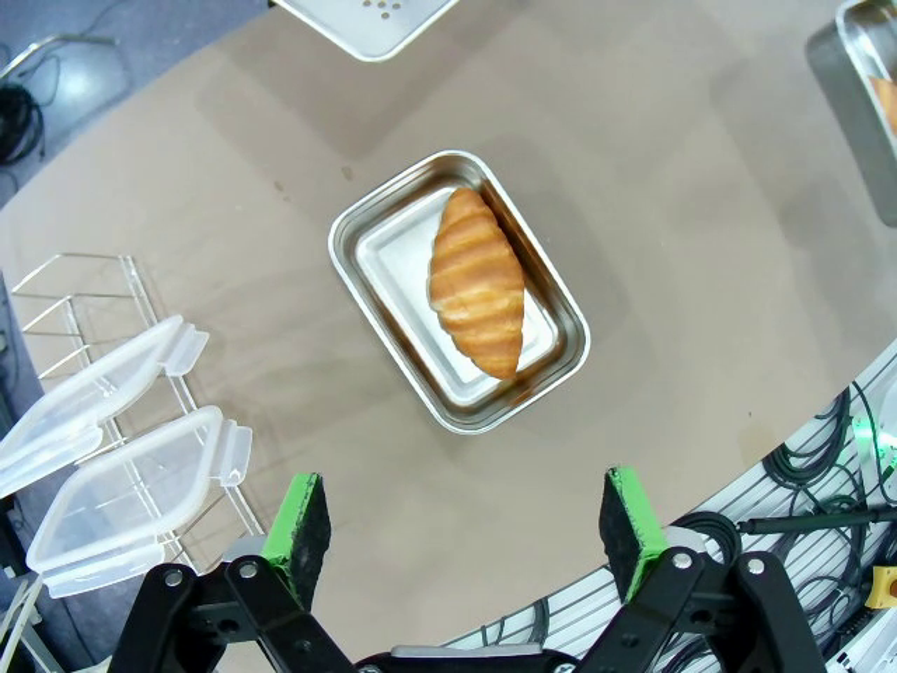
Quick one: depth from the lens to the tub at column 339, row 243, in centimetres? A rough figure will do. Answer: Approximately 37 cm
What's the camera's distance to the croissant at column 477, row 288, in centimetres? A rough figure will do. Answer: Approximately 36 cm
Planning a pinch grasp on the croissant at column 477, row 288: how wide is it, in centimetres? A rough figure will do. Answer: Approximately 7 cm
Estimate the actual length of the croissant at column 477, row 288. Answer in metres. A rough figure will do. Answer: Approximately 0.12 m
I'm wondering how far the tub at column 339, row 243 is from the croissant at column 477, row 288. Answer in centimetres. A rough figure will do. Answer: Approximately 11 cm
